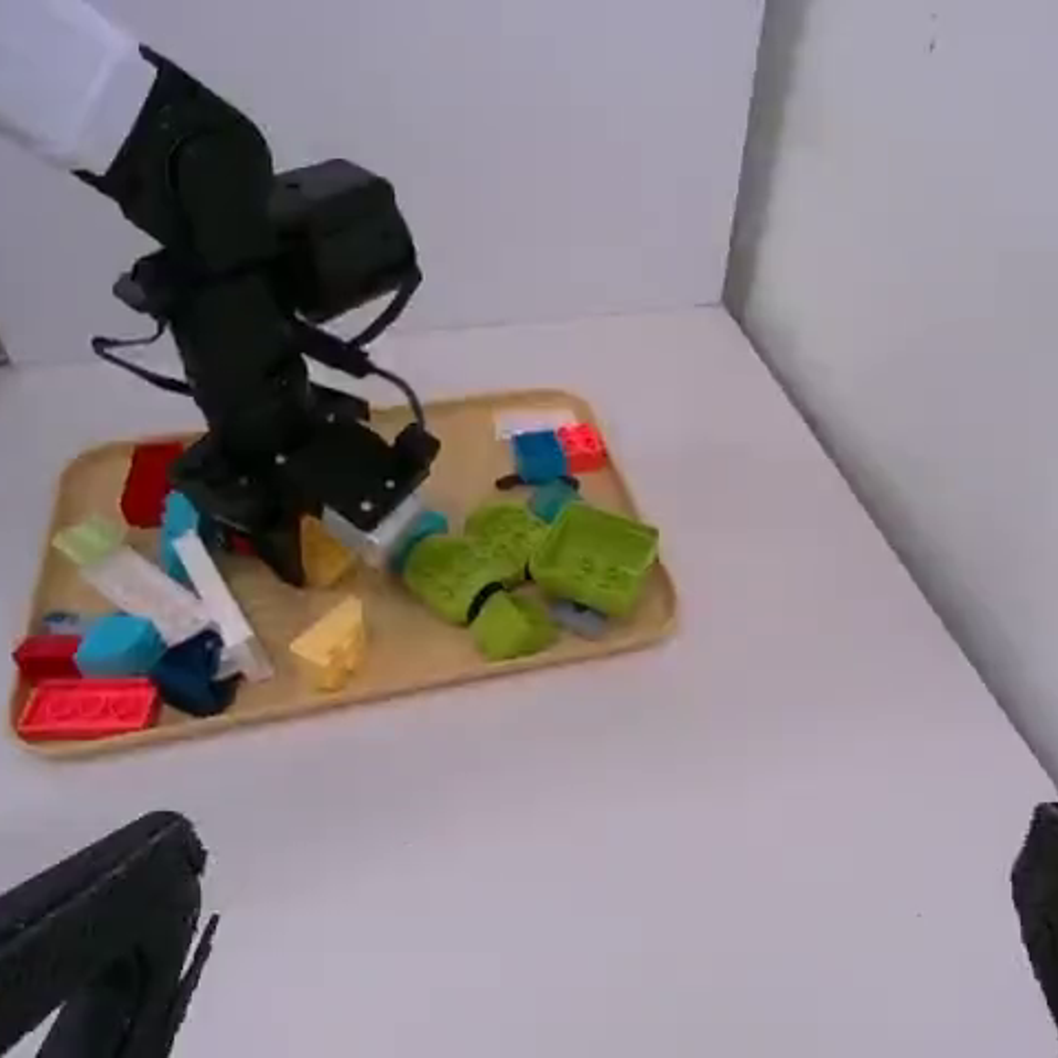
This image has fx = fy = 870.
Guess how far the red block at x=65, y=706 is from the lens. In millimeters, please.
456 mm.
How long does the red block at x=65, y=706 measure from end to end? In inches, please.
2.7 in.
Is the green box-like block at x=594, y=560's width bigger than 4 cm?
Yes.
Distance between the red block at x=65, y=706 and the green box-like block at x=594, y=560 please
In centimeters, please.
30.1 cm.
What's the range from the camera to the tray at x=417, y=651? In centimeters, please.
51.4 cm.
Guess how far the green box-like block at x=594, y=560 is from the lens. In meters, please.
0.535 m.
